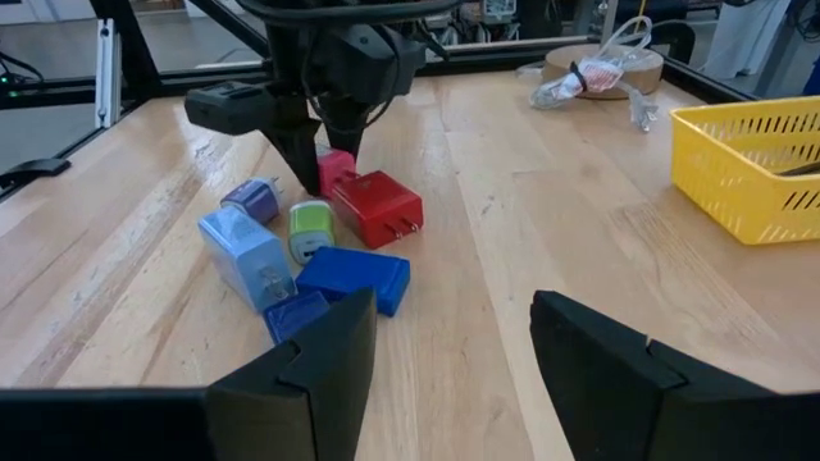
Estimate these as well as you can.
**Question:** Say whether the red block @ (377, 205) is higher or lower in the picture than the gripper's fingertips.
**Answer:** Higher.

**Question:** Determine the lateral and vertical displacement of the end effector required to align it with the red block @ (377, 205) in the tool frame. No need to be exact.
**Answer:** Left by 4 centimetres, down by 3 centimetres.

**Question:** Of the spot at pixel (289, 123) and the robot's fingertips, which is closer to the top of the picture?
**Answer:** The spot at pixel (289, 123).

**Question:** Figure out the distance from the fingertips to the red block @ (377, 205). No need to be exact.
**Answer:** 19 centimetres.

